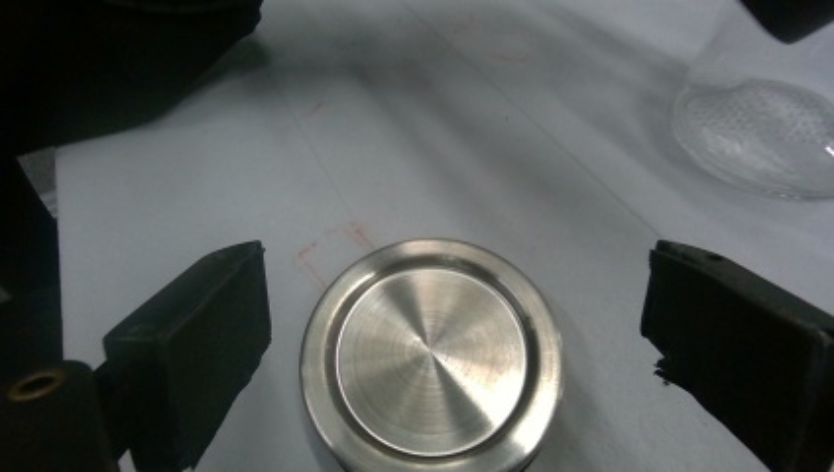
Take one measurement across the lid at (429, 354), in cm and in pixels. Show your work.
True size ~ 6.9 cm
Opposite edges: (303, 353), (559, 357)
Apparent size = sqrt((559 - 303)**2 + (357 - 353)**2) = 256 px
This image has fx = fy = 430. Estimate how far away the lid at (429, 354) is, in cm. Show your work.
Distance from the camera = focal length * true size / apparent size = 430 * 6.9 / 256 = 11.6 cm
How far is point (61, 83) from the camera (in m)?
0.19
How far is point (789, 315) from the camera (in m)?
0.06
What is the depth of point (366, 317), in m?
0.12
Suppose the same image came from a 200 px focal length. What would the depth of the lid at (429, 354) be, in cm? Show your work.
Distance from the camera = focal length * true size / apparent size = 200 * 6.9 / 256 = 5.4 cm
